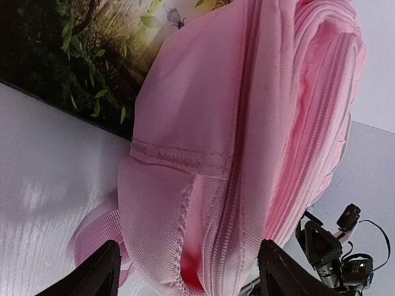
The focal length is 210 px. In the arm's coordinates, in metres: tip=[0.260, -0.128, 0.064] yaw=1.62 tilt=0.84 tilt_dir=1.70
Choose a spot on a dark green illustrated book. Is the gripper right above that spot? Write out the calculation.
Dark green illustrated book: pixel (74, 55)
Spot straight below the gripper: (193, 250)
Gap right in the image ≈ -0.022 m
Gap up in the image ≈ 0.090 m
Image right, in the arm's axes = (cos(yaw), sin(yaw)) = (cos(1.62), sin(1.62)) = (-0.049, 0.999)
Image up, in the arm's axes = (-sin(yaw), cos(yaw)) = (-0.999, -0.049)
Move = gap right · image right + gap up · image up = -0.022 · (-0.049, 0.999) + 0.090 · (-0.999, -0.049) = (-0.089, -0.026) m
New position = tip + move = (0.260, -0.128) + (-0.089, -0.026) = (0.171, -0.154) m
Distance to move = √((-0.089)² + (-0.026)²) = 0.093 m
Lined up (within 0.02 m)? 0.093 ≥ 0.02, so no
